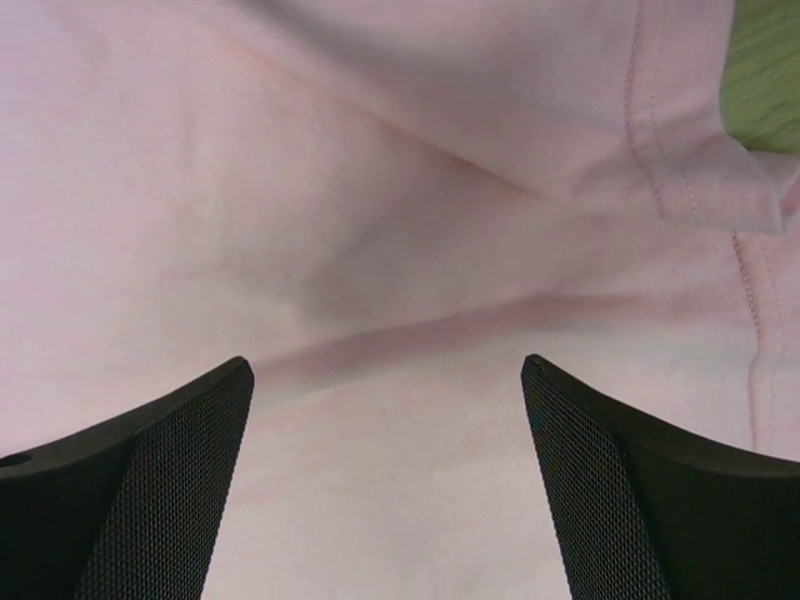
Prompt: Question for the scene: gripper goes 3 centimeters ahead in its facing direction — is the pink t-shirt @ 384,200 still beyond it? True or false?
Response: True.

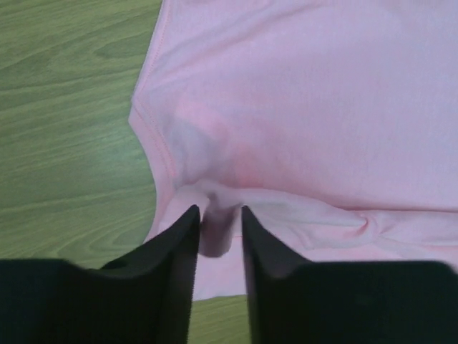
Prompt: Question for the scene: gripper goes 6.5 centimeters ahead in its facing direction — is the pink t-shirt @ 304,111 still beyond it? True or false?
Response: True.

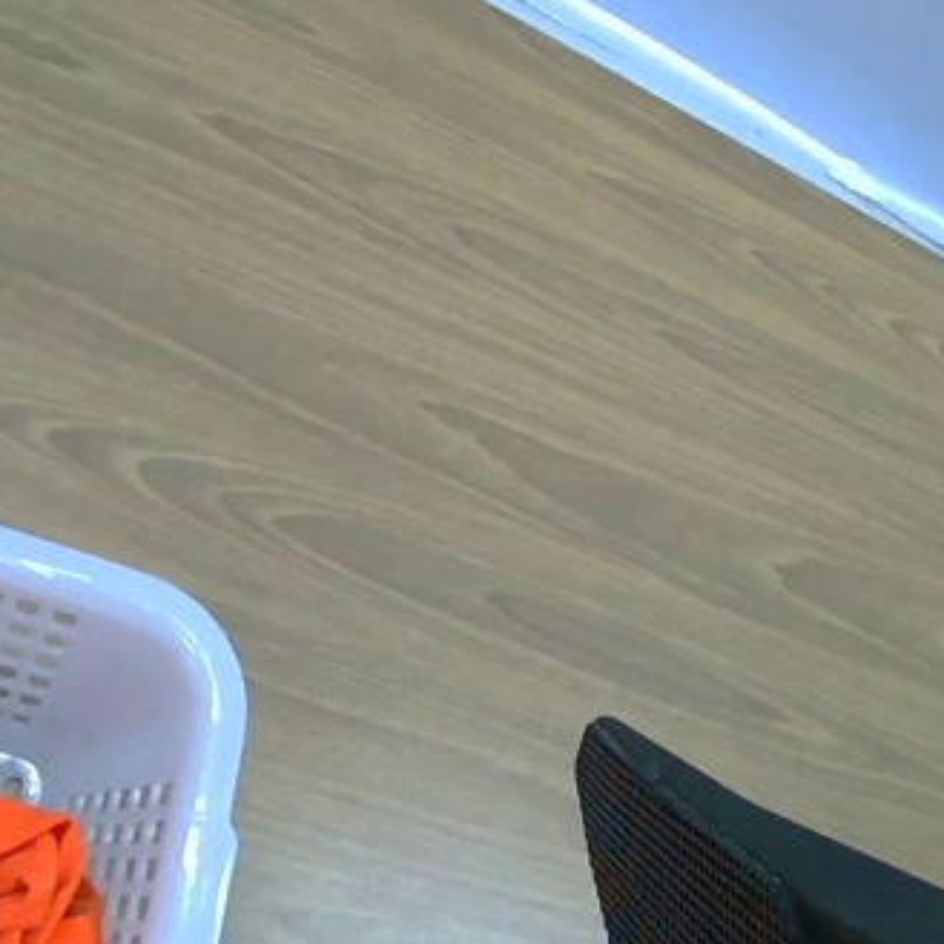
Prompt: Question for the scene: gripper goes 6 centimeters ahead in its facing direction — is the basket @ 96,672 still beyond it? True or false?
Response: True.

